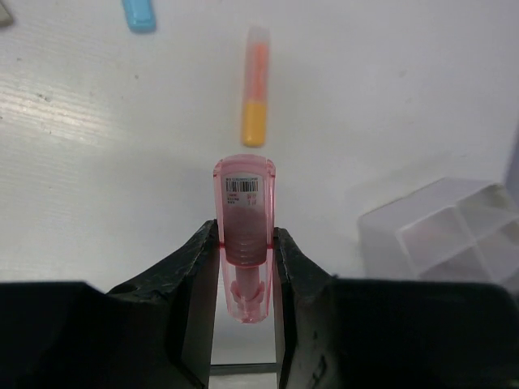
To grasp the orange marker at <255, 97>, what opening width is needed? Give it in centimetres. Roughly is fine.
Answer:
2 centimetres
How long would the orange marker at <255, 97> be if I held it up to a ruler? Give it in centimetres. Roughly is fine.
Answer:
12 centimetres
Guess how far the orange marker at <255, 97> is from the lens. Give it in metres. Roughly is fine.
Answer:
0.32 metres
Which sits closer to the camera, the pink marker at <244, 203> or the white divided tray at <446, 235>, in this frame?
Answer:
the pink marker
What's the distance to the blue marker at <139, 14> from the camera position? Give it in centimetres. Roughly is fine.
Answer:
27 centimetres
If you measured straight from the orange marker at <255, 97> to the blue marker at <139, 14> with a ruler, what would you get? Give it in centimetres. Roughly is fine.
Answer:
12 centimetres
